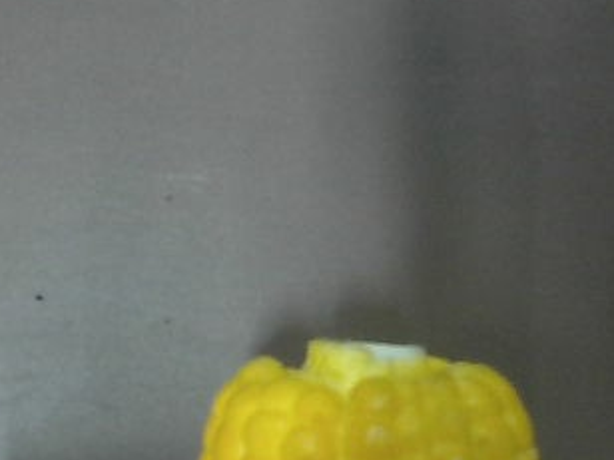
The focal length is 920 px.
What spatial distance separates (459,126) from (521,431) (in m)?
0.059

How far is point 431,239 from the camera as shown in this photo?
0.545 feet

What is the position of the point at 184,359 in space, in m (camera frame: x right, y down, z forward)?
(-0.022, 0.023, 0.164)

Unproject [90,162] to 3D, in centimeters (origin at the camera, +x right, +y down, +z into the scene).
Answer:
(-3.8, -1.2, 16.5)

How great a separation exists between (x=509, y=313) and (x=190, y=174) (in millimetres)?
62

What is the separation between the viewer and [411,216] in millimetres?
166

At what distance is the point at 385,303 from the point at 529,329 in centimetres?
2.6

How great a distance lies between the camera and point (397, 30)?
167mm

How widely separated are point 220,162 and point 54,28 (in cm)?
3.7

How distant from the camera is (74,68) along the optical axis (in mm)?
165

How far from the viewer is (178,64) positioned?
16.6 centimetres

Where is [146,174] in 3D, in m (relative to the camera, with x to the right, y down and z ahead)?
(-0.029, -0.010, 0.165)

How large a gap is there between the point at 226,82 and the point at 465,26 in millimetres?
43

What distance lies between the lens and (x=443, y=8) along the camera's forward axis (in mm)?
167

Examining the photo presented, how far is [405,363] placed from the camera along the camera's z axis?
0.133 meters

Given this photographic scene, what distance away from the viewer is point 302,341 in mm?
165

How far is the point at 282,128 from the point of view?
0.166 meters

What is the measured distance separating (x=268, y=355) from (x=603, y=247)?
0.062 m
